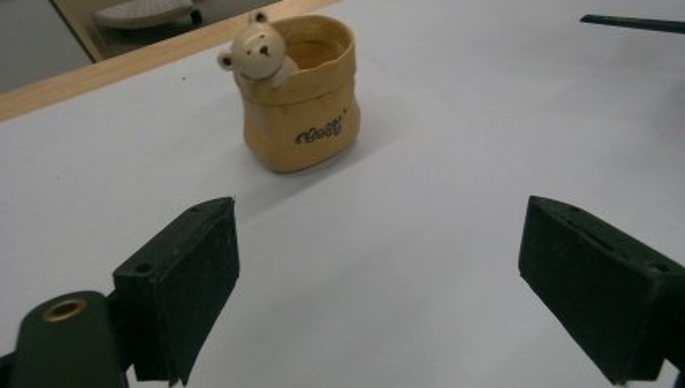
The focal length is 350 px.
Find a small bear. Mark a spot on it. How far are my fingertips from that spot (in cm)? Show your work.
Where the fingertips would meet: at (372, 216), depth ≈ 11.4 cm
Small bear: at (256, 57), depth ≈ 17.6 cm
Forward = object depth - fingertip depth = 17.6 - 11.4 = 6.2 cm
Right of the fingertips ≈ -5.3 cm
Down from the fingertips ≈ -7.6 cm
Total distance = √(forward² + right² + down²) = √(6.2² + (-5.3)² + (-7.6)²) = 11.1 cm
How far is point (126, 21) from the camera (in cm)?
149.1
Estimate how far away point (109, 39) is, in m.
1.593
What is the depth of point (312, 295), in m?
0.196
